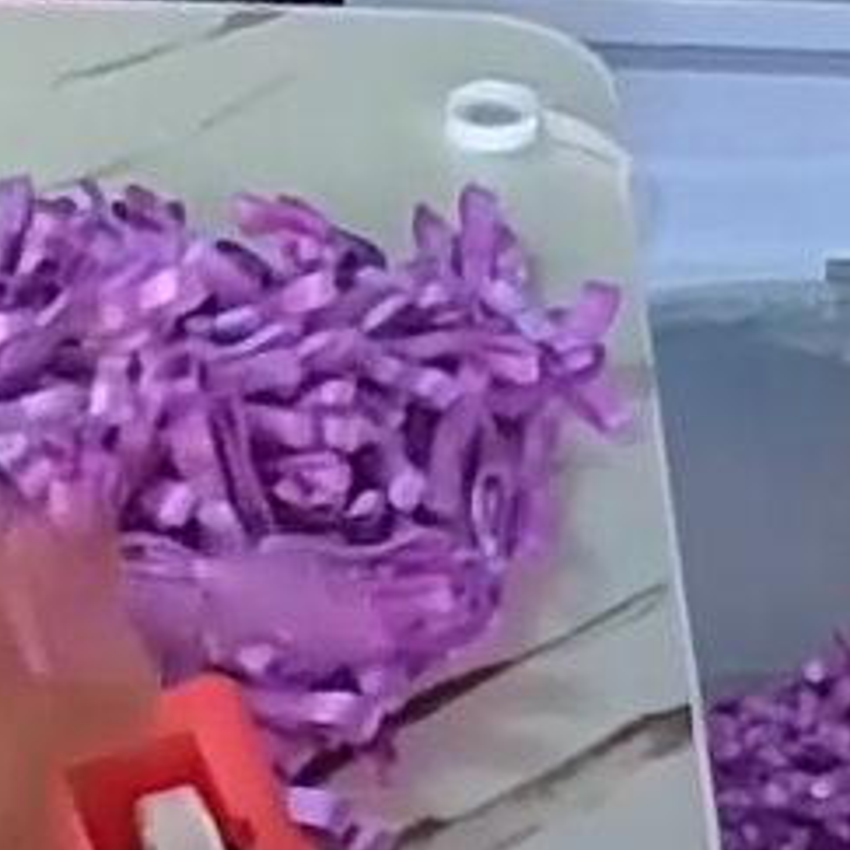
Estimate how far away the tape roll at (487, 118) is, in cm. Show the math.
Opposite edges: (444, 117), (543, 117)
Actual size ≈ 3.9 cm
Size in pixels = 543 - 444 = 99 px
Focal length ≈ 1980 px
Distance = focal length * actual size / size in pixels = 1980 * 3.9 / 99 = 78.0 cm
